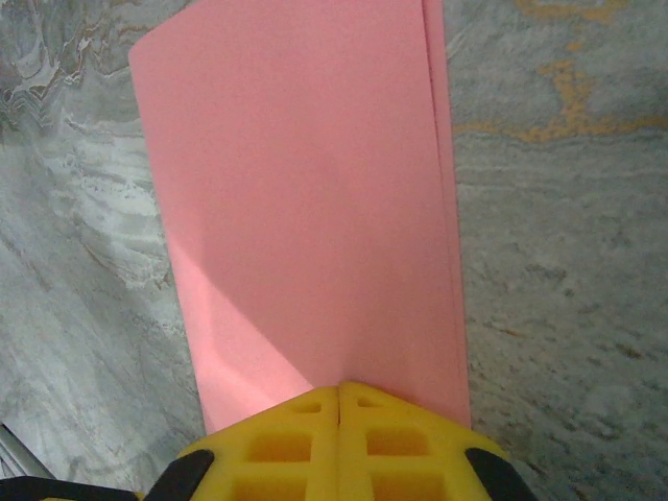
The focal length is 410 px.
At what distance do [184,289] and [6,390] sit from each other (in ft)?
1.41

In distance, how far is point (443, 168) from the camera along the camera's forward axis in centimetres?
6.9

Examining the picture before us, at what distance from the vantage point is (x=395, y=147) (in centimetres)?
7.3

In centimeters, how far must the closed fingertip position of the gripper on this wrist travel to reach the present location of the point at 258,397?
3.4

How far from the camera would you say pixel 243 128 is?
0.10 m

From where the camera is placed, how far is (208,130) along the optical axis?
4.23 inches

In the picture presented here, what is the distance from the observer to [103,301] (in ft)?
0.61

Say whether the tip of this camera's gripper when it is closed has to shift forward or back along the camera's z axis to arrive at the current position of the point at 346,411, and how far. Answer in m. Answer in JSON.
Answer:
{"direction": "back", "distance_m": 0.017}

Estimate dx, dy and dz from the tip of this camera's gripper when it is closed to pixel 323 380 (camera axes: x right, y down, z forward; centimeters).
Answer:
(-0.4, -0.4, 0.5)

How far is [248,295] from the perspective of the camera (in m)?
0.11

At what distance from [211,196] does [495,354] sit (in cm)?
8.2

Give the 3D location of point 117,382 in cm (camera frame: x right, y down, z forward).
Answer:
(-10.5, 6.3, 19.5)

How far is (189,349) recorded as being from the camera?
14.0 centimetres

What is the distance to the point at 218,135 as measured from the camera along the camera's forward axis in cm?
10.5

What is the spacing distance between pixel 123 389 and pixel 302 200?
0.515 ft

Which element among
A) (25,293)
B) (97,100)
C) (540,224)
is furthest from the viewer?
(25,293)

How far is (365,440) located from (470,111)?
2.21 inches

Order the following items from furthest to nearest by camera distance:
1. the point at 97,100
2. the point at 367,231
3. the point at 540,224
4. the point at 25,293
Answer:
the point at 25,293 > the point at 97,100 > the point at 367,231 > the point at 540,224

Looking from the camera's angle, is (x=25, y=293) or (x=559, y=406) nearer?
(x=559, y=406)

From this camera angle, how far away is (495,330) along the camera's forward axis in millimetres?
68

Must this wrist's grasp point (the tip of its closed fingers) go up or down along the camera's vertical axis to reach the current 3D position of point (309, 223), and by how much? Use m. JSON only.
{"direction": "up", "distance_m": 0.041}

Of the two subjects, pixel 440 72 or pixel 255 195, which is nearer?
pixel 440 72

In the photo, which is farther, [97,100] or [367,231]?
[97,100]

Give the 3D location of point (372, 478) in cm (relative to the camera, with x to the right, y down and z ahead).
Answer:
(0.5, 3.2, 5.7)

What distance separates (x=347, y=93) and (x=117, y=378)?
0.18 meters

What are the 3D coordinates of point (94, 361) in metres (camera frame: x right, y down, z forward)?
(-0.127, 0.058, 0.212)
